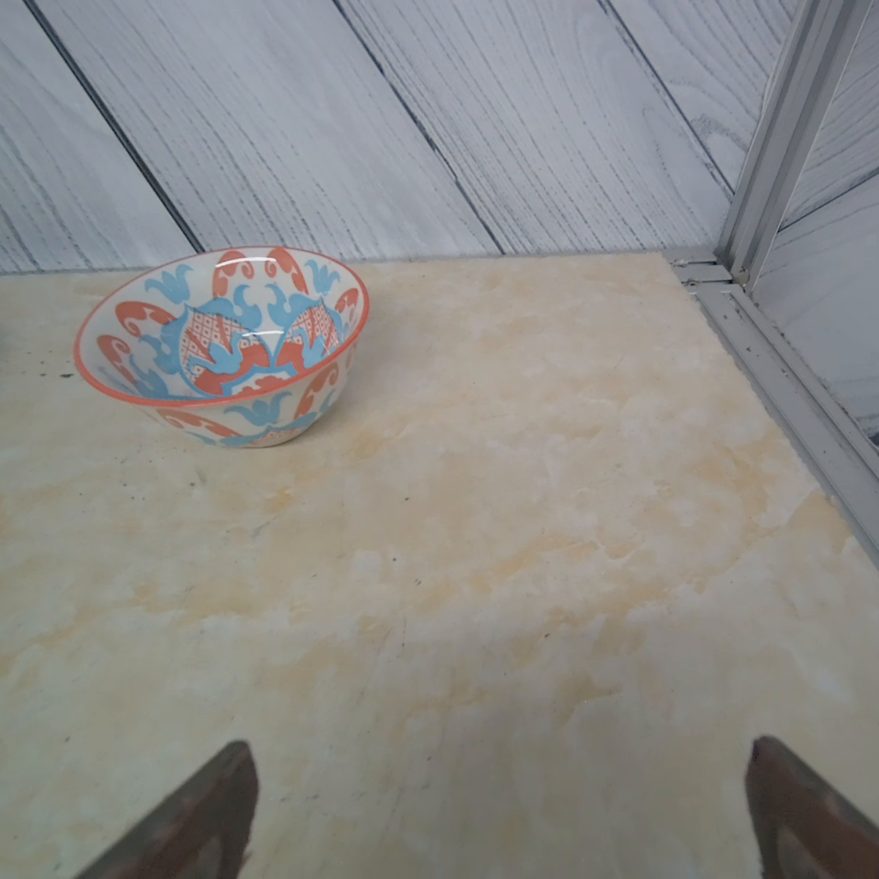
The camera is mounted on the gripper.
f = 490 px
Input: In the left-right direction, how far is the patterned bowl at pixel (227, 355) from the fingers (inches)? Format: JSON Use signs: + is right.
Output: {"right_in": -5.8}
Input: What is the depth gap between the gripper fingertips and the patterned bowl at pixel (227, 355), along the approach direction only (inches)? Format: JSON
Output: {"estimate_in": 7.5}
